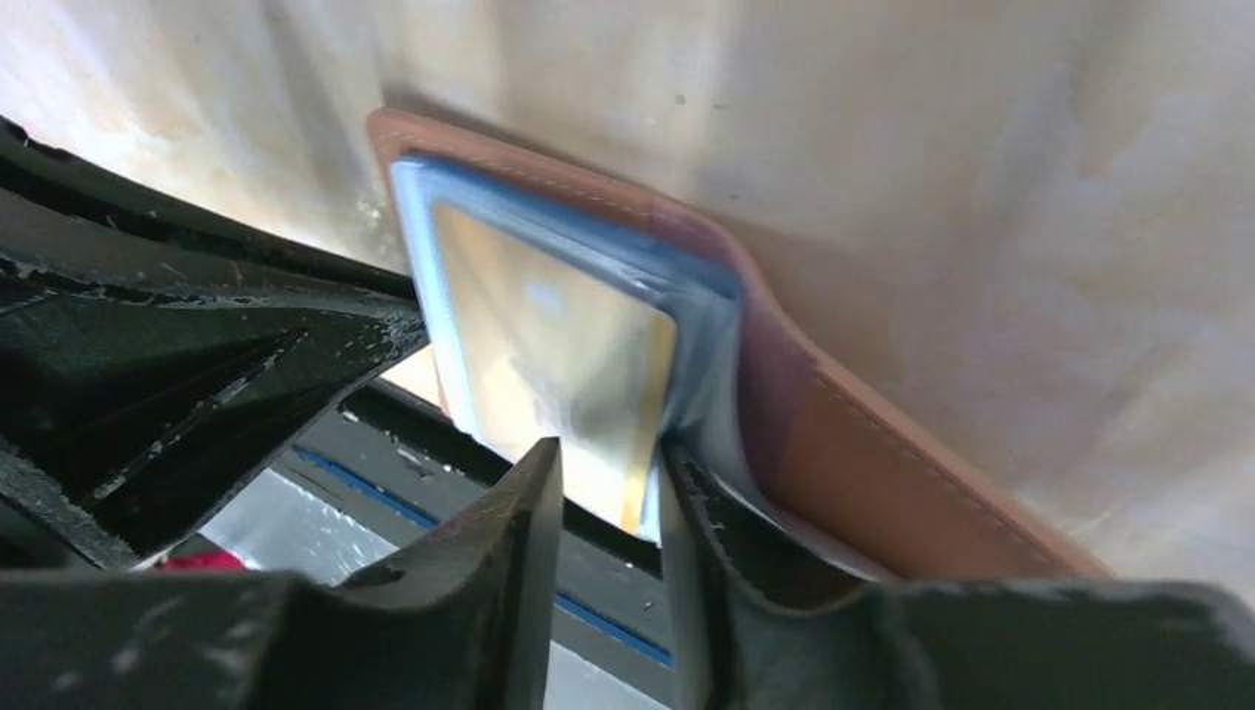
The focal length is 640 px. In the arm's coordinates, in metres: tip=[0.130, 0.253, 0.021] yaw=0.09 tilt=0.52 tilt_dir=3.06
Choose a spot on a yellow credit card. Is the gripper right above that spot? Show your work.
Yellow credit card: pixel (560, 373)
Where the gripper would land: (611, 447)
Gap right in the image ≈ -0.011 m
Gap up in the image ≈ 0.021 m
Image right, in the arm's axes = (cos(yaw), sin(yaw)) = (cos(0.09), sin(0.09)) = (0.996, 0.090)
Image up, in the arm's axes = (-sin(yaw), cos(yaw)) = (-0.090, 0.996)
Move = gap right × image right + gap up × image up = -0.011 × (0.996, 0.090) + 0.021 × (-0.090, 0.996) = (-0.013, 0.020) m
Goal = tip + move = (0.130, 0.253) + (-0.013, 0.020) = (0.117, 0.273) m
Distance to move = √((-0.013)² + 0.020²) = 0.024 m
Lined up (within 0.02 m)? 0.024 ≥ 0.02, so no
